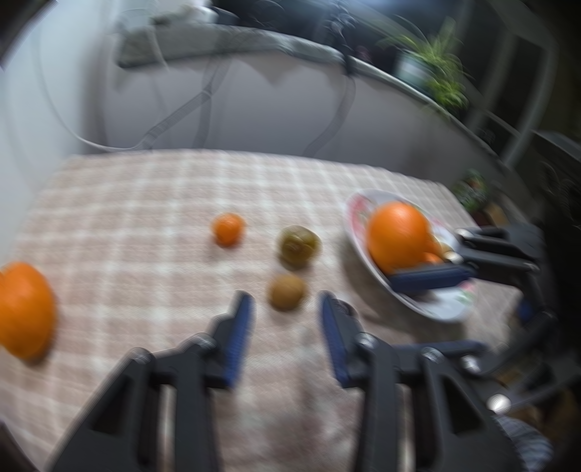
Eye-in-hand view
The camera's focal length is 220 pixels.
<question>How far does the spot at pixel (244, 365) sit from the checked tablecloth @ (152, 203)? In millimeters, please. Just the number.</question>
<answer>175</answer>
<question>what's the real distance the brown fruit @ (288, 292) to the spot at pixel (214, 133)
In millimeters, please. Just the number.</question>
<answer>399</answer>
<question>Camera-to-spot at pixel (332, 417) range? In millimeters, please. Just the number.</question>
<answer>111</answer>
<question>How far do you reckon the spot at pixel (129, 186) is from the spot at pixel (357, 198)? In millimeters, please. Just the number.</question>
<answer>259</answer>
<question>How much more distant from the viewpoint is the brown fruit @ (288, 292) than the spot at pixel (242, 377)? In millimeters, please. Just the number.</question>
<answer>33</answer>
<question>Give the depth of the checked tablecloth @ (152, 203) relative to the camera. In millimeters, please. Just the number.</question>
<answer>196</answer>
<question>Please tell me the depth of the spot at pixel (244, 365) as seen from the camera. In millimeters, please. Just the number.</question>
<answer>125</answer>
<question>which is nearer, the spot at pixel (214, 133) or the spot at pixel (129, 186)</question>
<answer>spot at pixel (129, 186)</answer>
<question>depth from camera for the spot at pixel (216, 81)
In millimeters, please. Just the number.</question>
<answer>326</answer>
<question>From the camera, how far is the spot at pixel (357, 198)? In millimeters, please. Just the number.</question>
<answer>236</answer>
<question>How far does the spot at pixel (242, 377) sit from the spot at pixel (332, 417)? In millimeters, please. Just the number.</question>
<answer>66</answer>
